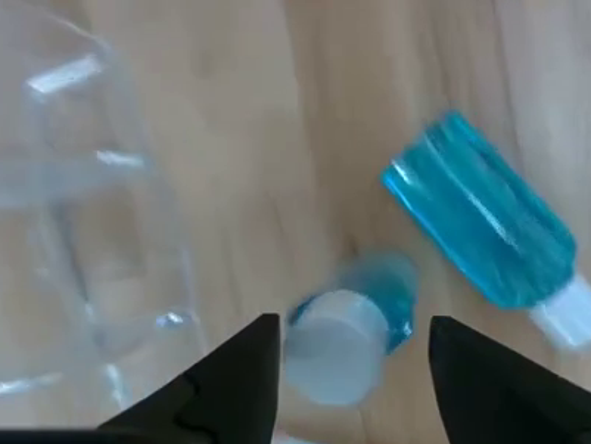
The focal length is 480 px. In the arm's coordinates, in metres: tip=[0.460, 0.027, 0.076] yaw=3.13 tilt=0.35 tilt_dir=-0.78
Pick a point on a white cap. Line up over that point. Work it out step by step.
White cap: at (572, 316)
Where the gripper would land: (355, 333)
Offset right in the picture: about 0.062 m
Offset up in the picture: about -0.008 m (measured parallel to the ground, though from here the point appears above the landing spot)
Picture right, in the arm's axes = (cos(yaw), sin(yaw)) = (cos(3.13), sin(3.13)) = (-1.000, 0.012)
Picture up, in the arm's axes = (-sin(yaw), cos(yaw)) = (-0.012, -1.000)
Move = offset right * picture right + offset up * picture up = 0.062 * (-1.000, 0.012) + (-0.008) * (-0.012, -1.000) = (-0.062, 0.009) m
Goal = tip + move = (0.460, 0.027) + (-0.062, 0.009) = (0.398, 0.036) m
Distance to move = sqrt((-0.062)^2 + 0.009^2) = 0.063 m
Lined up before the move (within 0.02 m)? 0.063 >= 0.02, so no
